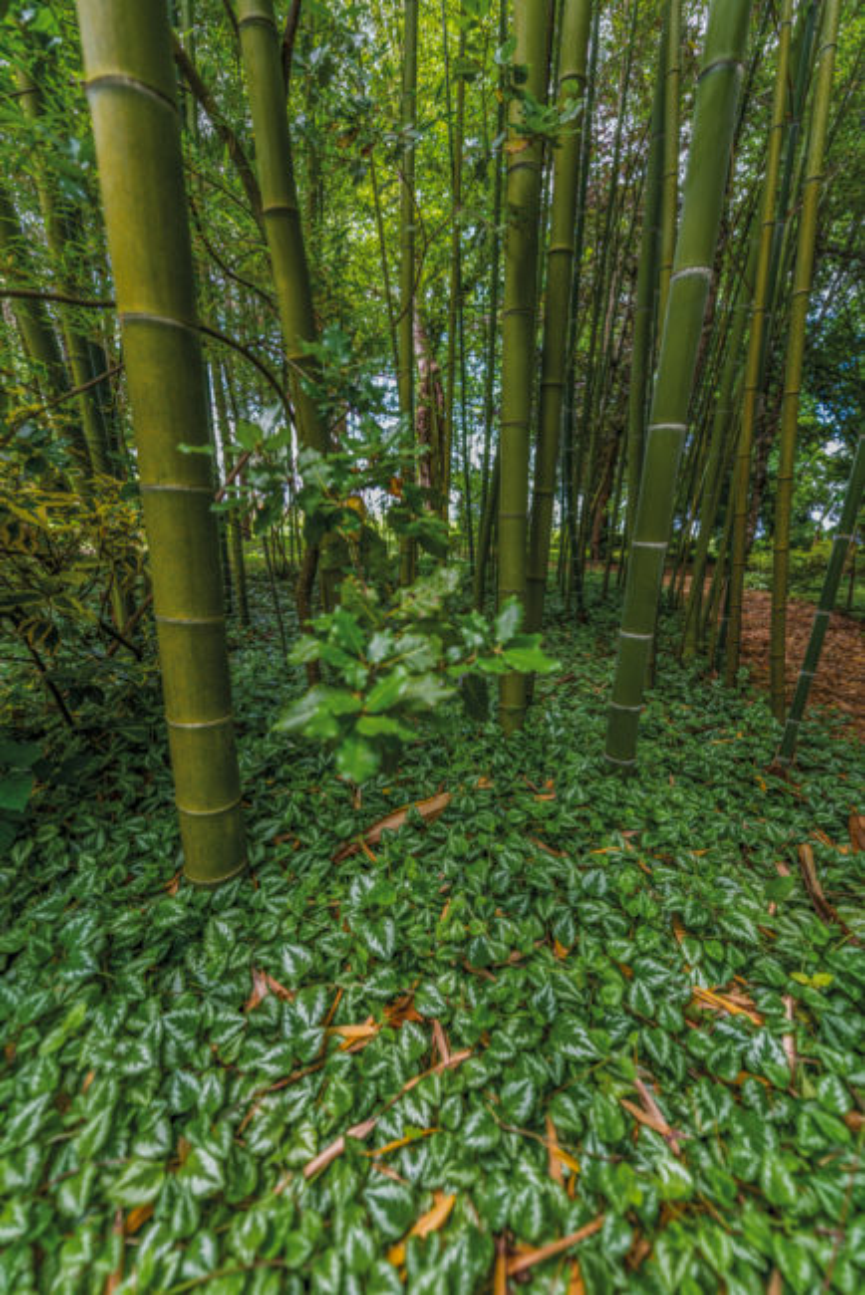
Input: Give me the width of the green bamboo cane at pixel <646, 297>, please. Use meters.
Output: ~0.07 m
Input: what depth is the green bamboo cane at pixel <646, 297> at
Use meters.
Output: ~2.70 m
